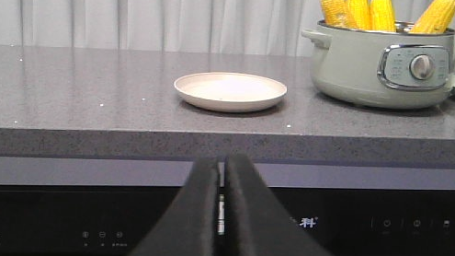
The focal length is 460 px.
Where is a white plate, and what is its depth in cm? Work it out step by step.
Pixel: (218, 91)
Edge pixels: (175, 88), (283, 95)
Size in the image = sqrt((283 - 175)**2 + (95 - 88)**2) = 108 px
Real size ~ 18.4 cm
Depth = focal length * real size / size in the image = 460 * 18.4 / 108 = 78.4 cm
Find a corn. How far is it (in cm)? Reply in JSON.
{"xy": [437, 17], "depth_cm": 80.0}
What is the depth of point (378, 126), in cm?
68.9
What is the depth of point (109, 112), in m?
0.694
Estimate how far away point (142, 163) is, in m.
0.643
